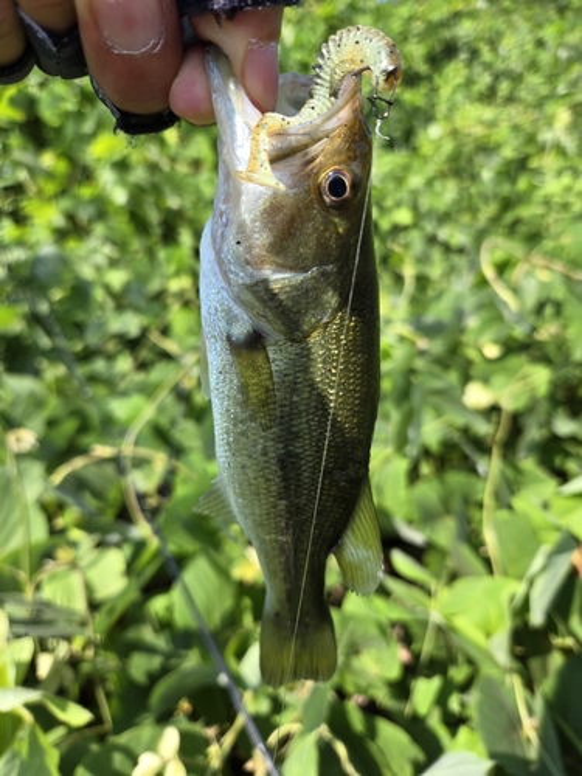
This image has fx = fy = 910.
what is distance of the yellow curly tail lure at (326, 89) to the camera The camera is 23.1cm from the yellow curly tail lure at (326, 89).
